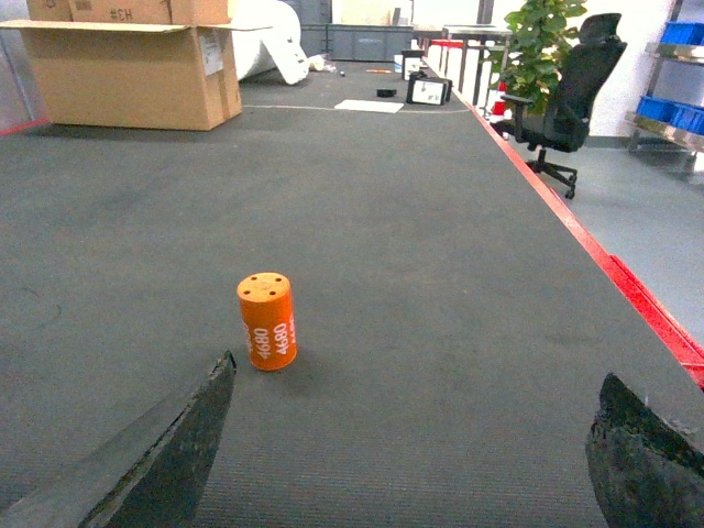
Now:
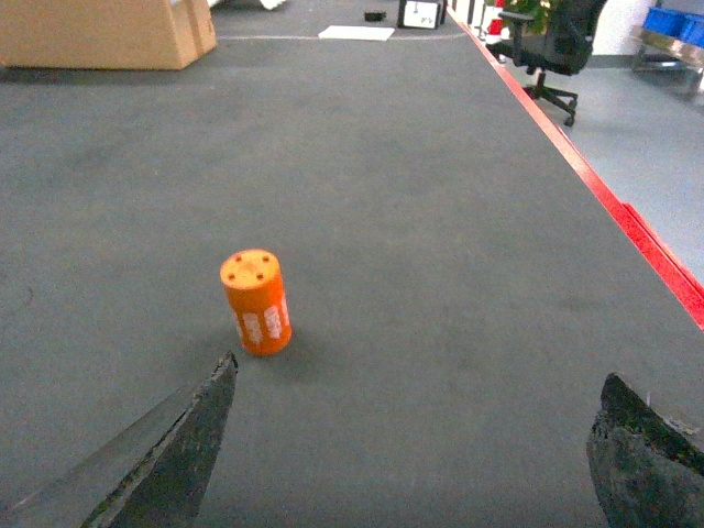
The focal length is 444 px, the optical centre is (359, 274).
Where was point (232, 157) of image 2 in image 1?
[250, 204]
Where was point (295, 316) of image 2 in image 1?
[300, 338]
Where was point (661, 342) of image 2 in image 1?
[644, 375]
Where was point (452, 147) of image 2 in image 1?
[453, 203]
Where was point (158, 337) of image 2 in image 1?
[173, 351]
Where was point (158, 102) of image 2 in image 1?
[186, 157]
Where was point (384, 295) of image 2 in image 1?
[384, 324]
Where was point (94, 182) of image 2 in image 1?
[123, 220]
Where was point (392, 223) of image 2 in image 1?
[394, 264]
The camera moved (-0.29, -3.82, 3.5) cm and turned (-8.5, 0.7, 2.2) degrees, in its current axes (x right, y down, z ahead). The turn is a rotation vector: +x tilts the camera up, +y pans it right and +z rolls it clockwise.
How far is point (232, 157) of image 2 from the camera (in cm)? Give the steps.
Same point in image 1: (250, 204)
Lens distortion: small
Corrected for the turn = (250, 204) rotated by (8.5, -0.7, -2.2) degrees = (236, 139)
Parallax in y = 139 - 157 = -18 px
Pixels from centre = 139 - 274 = -135 px
Depth = (focal length * move down - pixels from centre * move ahead) / parallax = (444 * (-3.82) - (-135) * 3.5) / (-18) = (-1696.08 - (-472.5)) / (-18) = -1223.58 / (-18) = 68.0 cm
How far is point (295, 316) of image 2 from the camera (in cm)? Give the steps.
Same point in image 1: (300, 338)
Lens distortion: small
Corrected for the turn = (300, 338) rotated by (8.5, -0.7, -2.2) degrees = (296, 274)
Parallax in y = 274 - 316 = -42 px
Pixels from centre = 274 - 274 = 0 px
Depth = (focal length * move down - pixels from centre * move ahead) / parallax = (444 * (-3.82) - 0 * 3.5) / (-42) = (-1696.08 - 0) / (-42) = -1696.08 / (-42) = 40.4 cm
